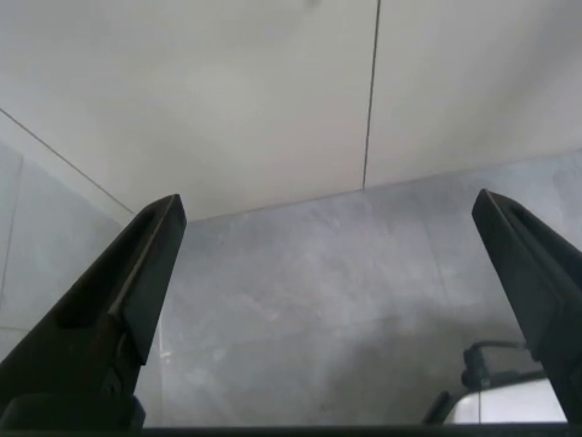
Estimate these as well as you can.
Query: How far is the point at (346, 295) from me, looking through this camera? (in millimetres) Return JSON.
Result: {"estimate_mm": 727}
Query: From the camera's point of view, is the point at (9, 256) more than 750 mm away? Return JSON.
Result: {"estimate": false}
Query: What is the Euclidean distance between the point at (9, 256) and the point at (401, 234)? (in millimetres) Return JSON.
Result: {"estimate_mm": 595}
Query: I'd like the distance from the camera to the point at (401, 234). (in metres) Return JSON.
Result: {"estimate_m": 0.735}
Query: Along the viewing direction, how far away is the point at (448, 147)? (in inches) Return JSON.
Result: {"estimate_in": 25.9}
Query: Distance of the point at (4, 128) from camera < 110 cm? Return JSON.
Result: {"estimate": true}
